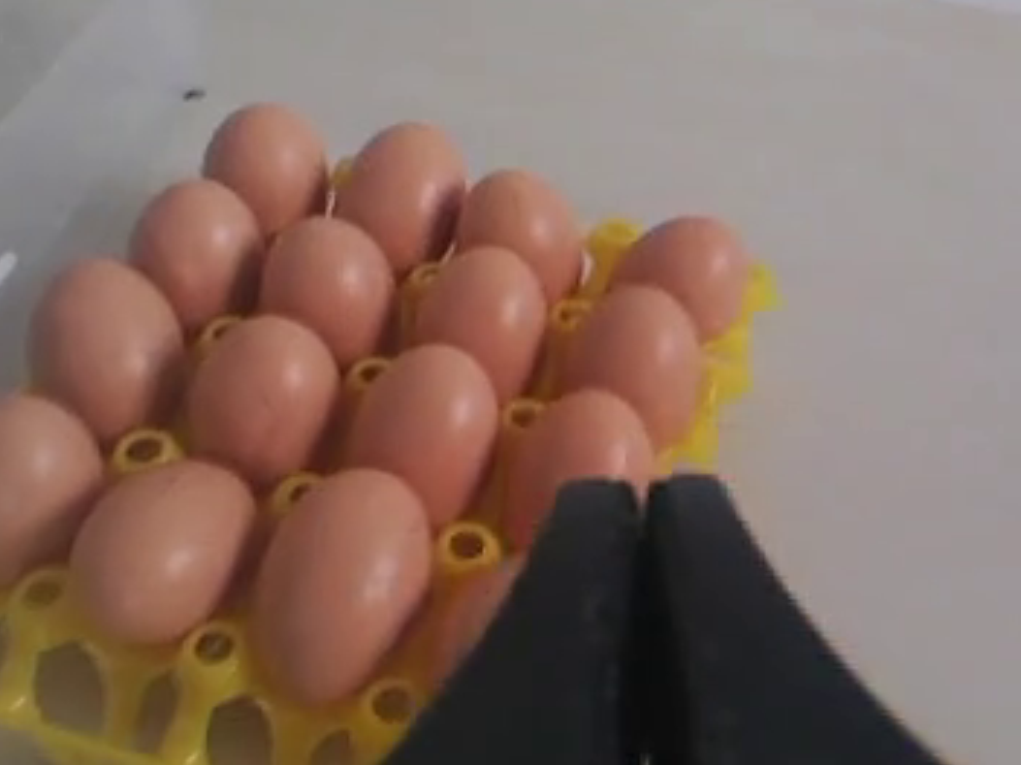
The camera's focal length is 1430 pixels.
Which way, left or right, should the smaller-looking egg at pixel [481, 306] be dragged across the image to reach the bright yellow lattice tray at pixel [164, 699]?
Left.
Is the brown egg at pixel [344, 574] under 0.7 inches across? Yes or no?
No.
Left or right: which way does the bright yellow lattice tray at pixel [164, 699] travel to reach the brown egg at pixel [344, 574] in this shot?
Right.
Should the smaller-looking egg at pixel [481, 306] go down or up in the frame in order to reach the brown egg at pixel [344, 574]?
Down.
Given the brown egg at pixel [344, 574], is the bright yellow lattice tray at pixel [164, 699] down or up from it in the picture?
Down.
